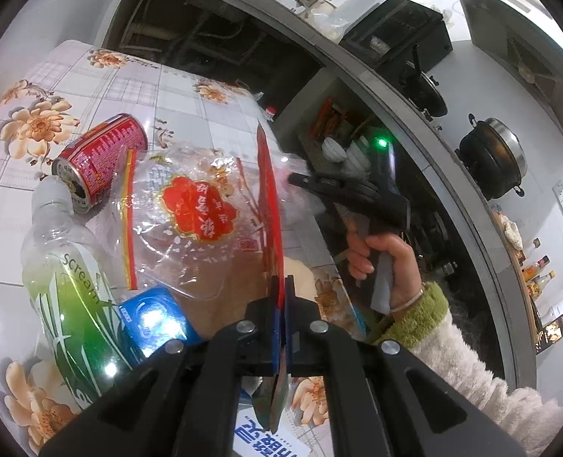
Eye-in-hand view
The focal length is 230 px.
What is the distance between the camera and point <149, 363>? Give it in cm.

Estimated at 5.5cm.

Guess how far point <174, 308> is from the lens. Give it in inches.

It's about 5.8in away.

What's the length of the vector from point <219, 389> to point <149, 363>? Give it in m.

Best guess: 0.026m.

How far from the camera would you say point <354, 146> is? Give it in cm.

Maybe 95.1cm.

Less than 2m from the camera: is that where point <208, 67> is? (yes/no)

Yes.

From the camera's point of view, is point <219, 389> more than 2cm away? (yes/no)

Yes.

